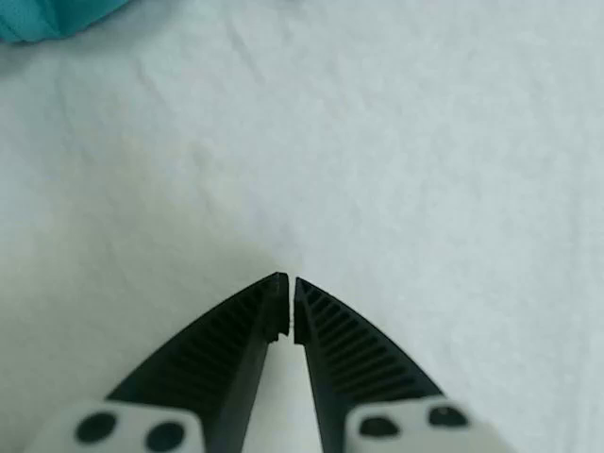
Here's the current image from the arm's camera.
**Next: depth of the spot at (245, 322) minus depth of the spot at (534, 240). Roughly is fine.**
roughly -0.04 m

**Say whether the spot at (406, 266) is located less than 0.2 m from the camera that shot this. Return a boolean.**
true

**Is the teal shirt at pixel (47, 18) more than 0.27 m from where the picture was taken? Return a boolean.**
false

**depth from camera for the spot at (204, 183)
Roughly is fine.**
roughly 0.14 m

